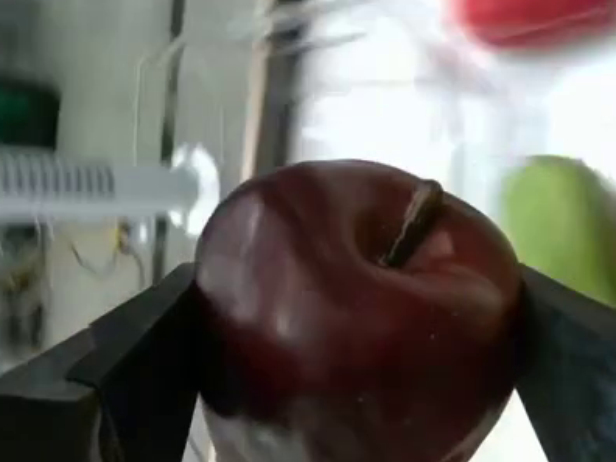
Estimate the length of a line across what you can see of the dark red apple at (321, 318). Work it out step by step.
Physical size ≈ 5.4 cm
Edge pixels: (210, 318), (517, 318)
Size in pixels = 517 - 210 = 307 px
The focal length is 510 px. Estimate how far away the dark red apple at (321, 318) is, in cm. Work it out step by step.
Distance from the camera = focal length * physical size / size in pixels = 510 * 5.4 / 307 = 9.0 cm
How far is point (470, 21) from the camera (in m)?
0.227
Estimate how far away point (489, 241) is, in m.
0.094
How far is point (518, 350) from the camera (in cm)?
9.4
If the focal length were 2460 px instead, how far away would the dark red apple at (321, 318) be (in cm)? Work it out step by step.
Distance from the camera = focal length * physical size / size in pixels = 2460 * 5.4 / 307 = 43.3 cm
